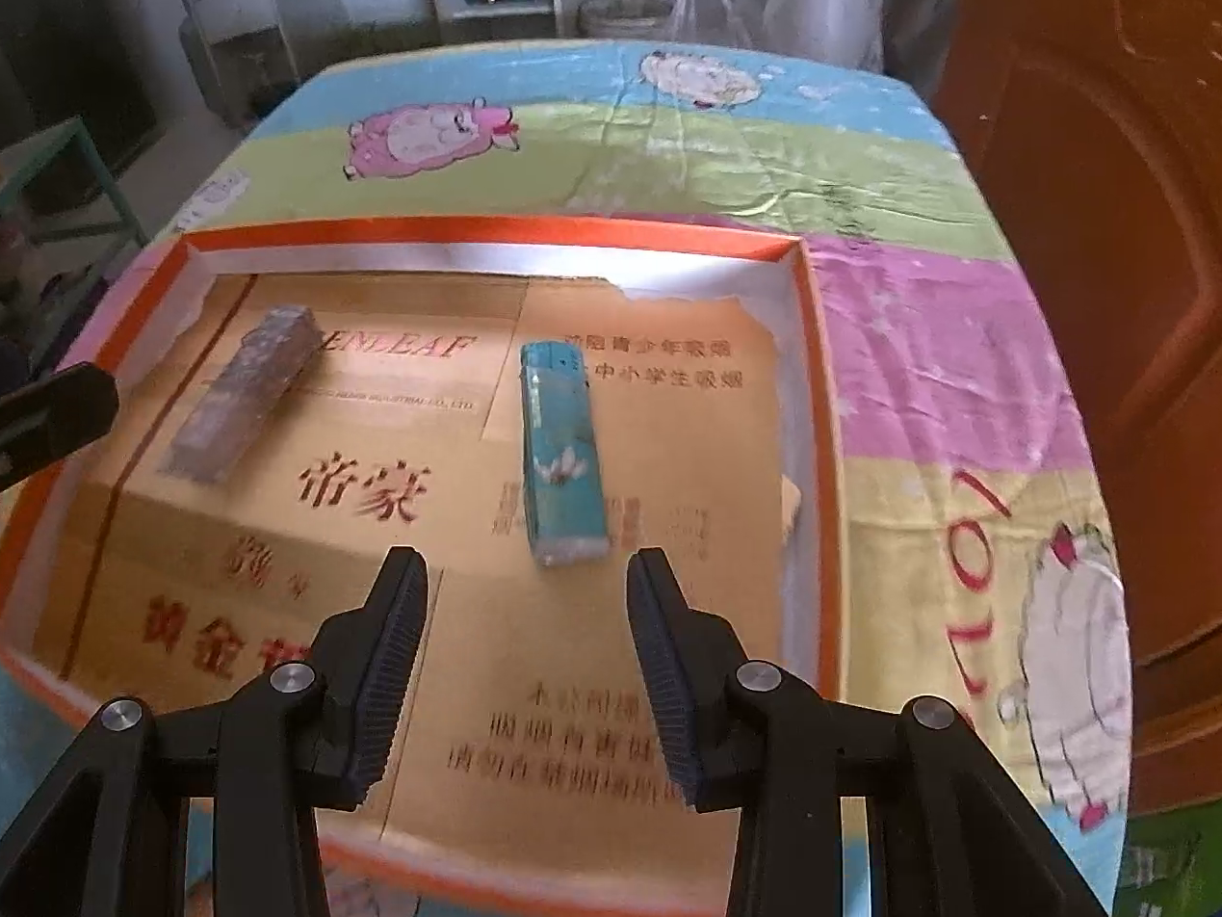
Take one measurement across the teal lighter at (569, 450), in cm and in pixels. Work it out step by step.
Real span ≈ 2.3 cm
Edges: (523, 456), (597, 448)
Span in the image = √((597 − 523)² + (456 − 448)²) = 74 px
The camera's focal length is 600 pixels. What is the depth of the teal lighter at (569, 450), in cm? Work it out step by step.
Depth = focal length × real span / span in the image = 600 × 2.3 / 74 = 18.6 cm
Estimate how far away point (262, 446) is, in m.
0.214
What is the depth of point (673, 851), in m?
0.125
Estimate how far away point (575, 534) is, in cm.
16.7
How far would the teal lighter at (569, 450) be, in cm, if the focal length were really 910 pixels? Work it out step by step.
Depth = focal length × real span / span in the image = 910 × 2.3 / 74 = 28.3 cm
